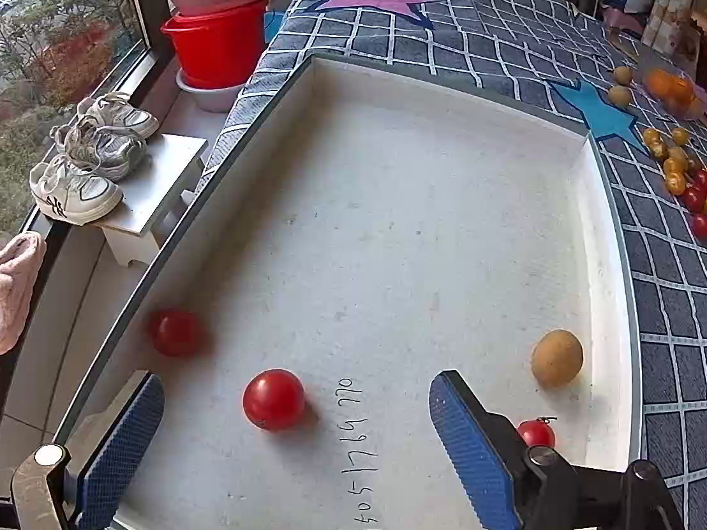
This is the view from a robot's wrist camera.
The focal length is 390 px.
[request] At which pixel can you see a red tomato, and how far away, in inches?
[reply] x=273, y=398, 5 inches
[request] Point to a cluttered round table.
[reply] Not in frame
